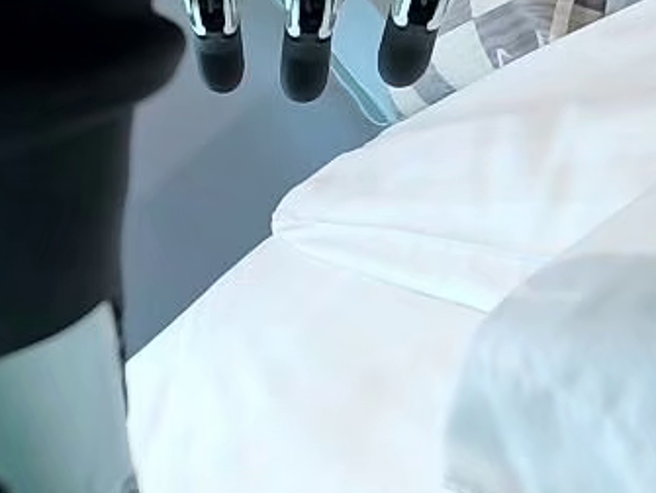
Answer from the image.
Which has the lower depth value, the spot at pixel (651, 306) or the spot at pixel (61, 179)? Tell me briefly. That's the spot at pixel (61, 179).
Of the spot at pixel (449, 284) and the spot at pixel (506, 47), which lies nearer to the camera? Tell me briefly. Going with the spot at pixel (449, 284).
the camera and the spot at pixel (24, 464) less than 3.4 centimeters apart? Answer yes or no. No
From this vantage point, how far off is the spot at pixel (596, 358) in cm? Tell me briefly. The camera is 18.2 centimeters from the spot at pixel (596, 358).
Give me the depth of the spot at pixel (594, 380). Use cm. Tell me briefly. It's roughly 17.8 centimeters from the lens.
